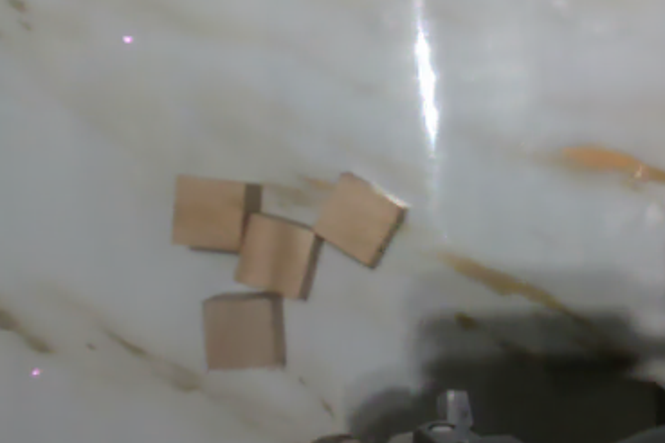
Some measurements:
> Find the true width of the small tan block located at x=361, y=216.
about 3.2 cm
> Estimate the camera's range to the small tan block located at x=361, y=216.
about 34.7 cm
